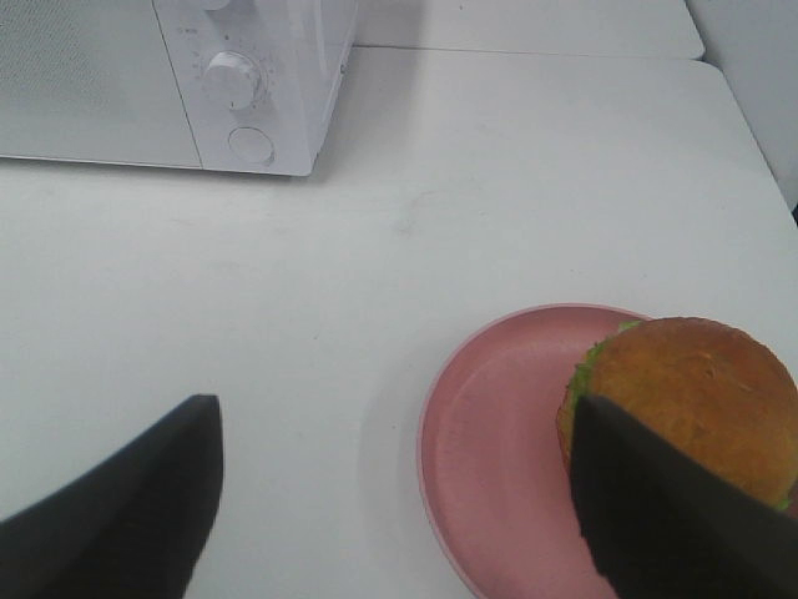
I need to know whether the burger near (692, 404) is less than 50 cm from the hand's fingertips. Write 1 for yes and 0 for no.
1
